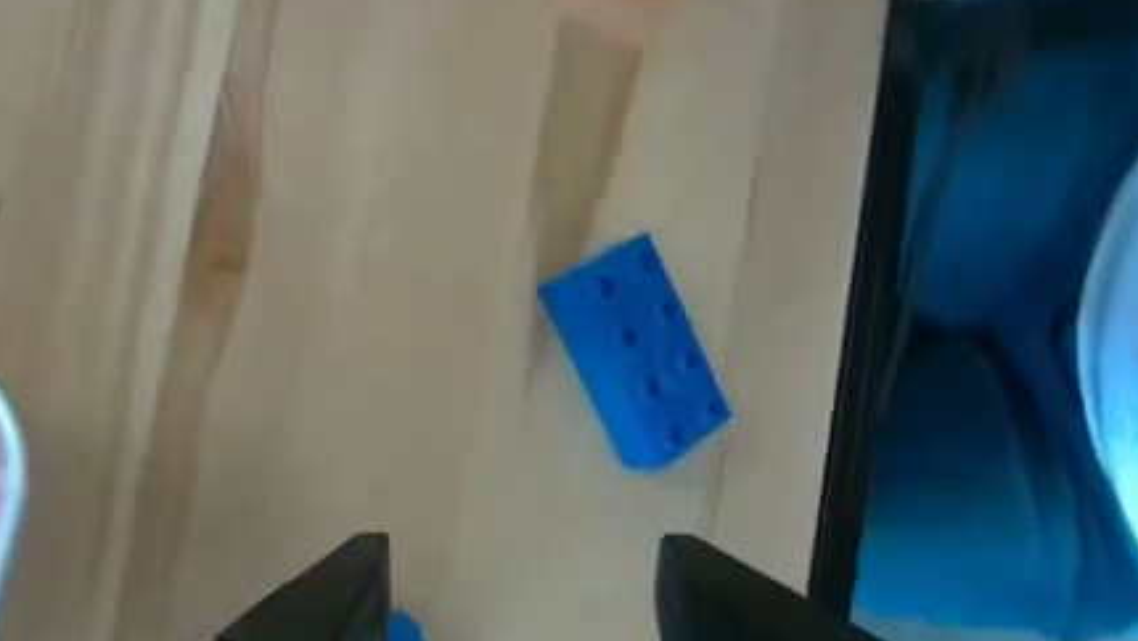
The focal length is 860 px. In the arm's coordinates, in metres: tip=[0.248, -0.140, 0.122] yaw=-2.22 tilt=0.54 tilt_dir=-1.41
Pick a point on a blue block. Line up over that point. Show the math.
Blue block: at (615, 305)
Spot straight below the gripper: (310, 515)
Offset right in the image ≈ 0.082 m
Offset up in the image ≈ 0.059 m
Image right, in the arm's axes = (cos(yaw), sin(yaw)) = (cos(-2.22), sin(-2.22)) = (-0.605, -0.797)
Image up, in the arm's axes = (-sin(yaw), cos(yaw)) = (0.797, -0.605)
Move = offset right · image right + offset up · image up = 0.082 · (-0.605, -0.797) + 0.059 · (0.797, -0.605) = (-0.003, -0.101) m
New position = tip + move = (0.248, -0.140) + (-0.003, -0.101) = (0.245, -0.241) m
Length of the move = √((-0.003)² + (-0.101)²) = 0.101 m
Lined up before the move (within 0.02 m)? 0.101 ≥ 0.02, so no
